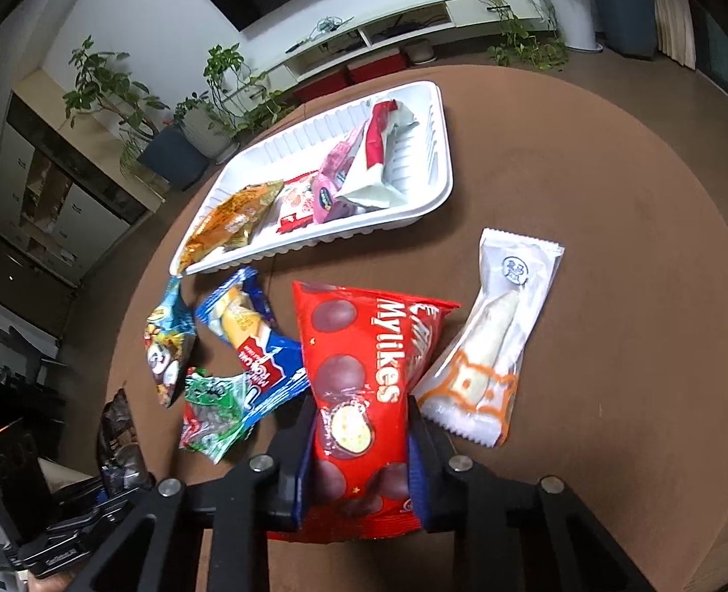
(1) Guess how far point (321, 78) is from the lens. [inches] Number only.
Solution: 62.8
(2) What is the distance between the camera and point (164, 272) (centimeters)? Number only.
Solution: 36.1
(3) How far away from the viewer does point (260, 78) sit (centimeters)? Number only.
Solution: 146.4
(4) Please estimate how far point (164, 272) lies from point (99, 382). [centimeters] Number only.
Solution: 214.0
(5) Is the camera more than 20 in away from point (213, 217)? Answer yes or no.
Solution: no
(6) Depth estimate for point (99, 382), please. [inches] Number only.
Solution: 62.0
